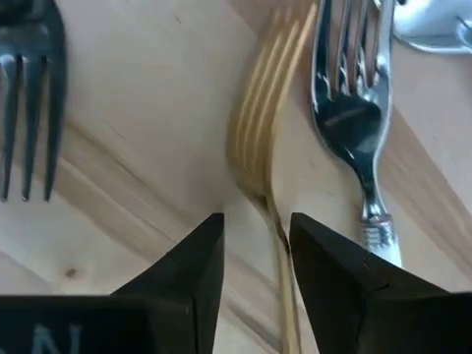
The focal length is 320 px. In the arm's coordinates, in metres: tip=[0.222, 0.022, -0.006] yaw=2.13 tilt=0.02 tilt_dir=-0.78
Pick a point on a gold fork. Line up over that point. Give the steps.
Gold fork: at (261, 147)
Going straight down, the gripper lands at: (266, 223)
Gap right in the image ≈ -0.003 m
Gap up in the image ≈ 0.029 m
Image right, in the arm's axes = (cos(yaw), sin(yaw)) = (cos(2.13), sin(2.13)) = (-0.531, 0.848)
Image up, in the arm's axes = (-sin(yaw), cos(yaw)) = (-0.848, -0.531)
Move = gap right × image right + gap up × image up = -0.003 × (-0.531, 0.848) + 0.029 × (-0.848, -0.531) = (-0.023, -0.018) m
New position = tip + move = (0.222, 0.022) + (-0.023, -0.018) = (0.199, 0.004) m
Length of the move = √((-0.023)² + (-0.018)²) = 0.029 m
Already lined up (within 0.02 m)? 0.029 ≥ 0.02, so no
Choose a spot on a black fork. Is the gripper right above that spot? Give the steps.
Black fork: at (15, 89)
Going straight down, the gripper lands at: (266, 223)
Gap right in the image ≈ -0.078 m
Gap up in the image ≈ 0.045 m
Image right, in the arm's axes = (cos(yaw), sin(yaw)) = (cos(2.13), sin(2.13)) = (-0.531, 0.848)
Image up, in the arm's axes = (-sin(yaw), cos(yaw)) = (-0.848, -0.531)
Move = gap right × image right + gap up × image up = -0.078 × (-0.531, 0.848) + 0.045 × (-0.848, -0.531) = (0.003, -0.090) m
New position = tip + move = (0.222, 0.022) + (0.003, -0.090) = (0.225, -0.068) m
Length of the move = √(0.003² + (-0.090)²) = 0.090 m
Lined up (within 0.02 m)? 0.090 ≥ 0.02, so no
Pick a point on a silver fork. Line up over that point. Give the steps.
Silver fork: at (351, 109)
Going straight down, the gripper lands at: (266, 223)
Gap right in the image ≈ 0.024 m
Gap up in the image ≈ 0.040 m
Image right, in the arm's axes = (cos(yaw), sin(yaw)) = (cos(2.13), sin(2.13)) = (-0.531, 0.848)
Image up, in the arm's axes = (-sin(yaw), cos(yaw)) = (-0.848, -0.531)
Move = gap right × image right + gap up × image up = 0.024 × (-0.531, 0.848) + 0.040 × (-0.848, -0.531) = (-0.047, -0.001) m
New position = tip + move = (0.222, 0.022) + (-0.047, -0.001) = (0.175, 0.021) m
Length of the move = √((-0.047)² + (-0.001)²) = 0.047 m
Already lined up (within 0.02 m)? 0.047 ≥ 0.02, so no
